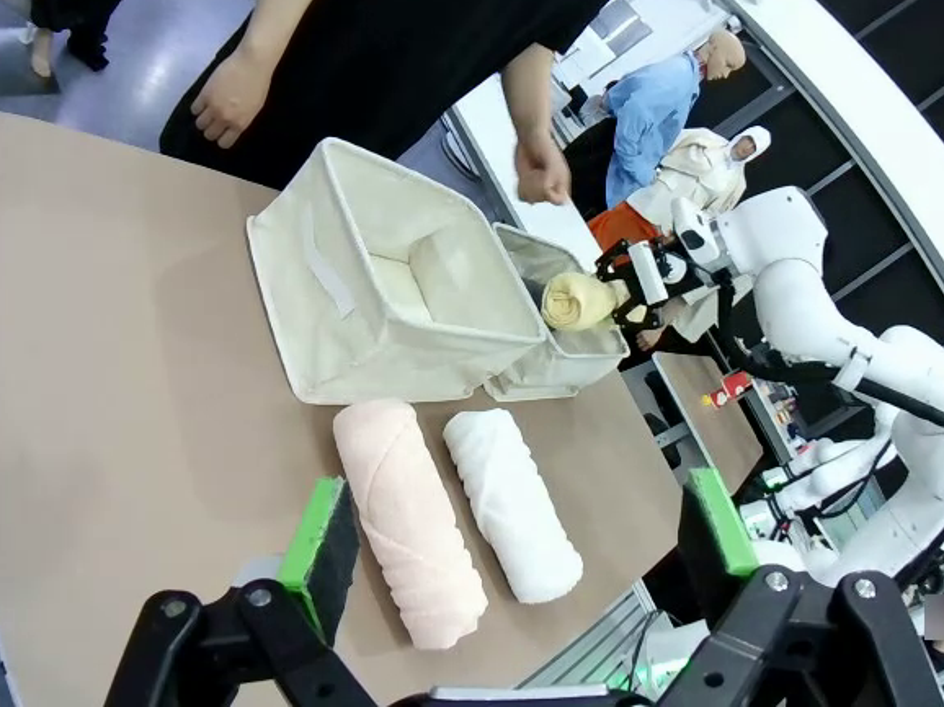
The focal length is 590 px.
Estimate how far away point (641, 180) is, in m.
2.059
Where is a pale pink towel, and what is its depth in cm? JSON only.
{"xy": [407, 518], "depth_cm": 45.2}
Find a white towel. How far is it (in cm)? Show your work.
Pixel: (513, 510)
Opposite edges: (467, 412), (555, 597)
Span in the image = √((555 - 467)² + (597 - 412)²) = 205 px
Physical span ≈ 21.2 cm
Distance from the camera = focal length × physical span / span in the image = 590 × 21.2 / 205 = 61.0 cm
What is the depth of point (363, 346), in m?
0.484
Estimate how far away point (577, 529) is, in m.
0.760
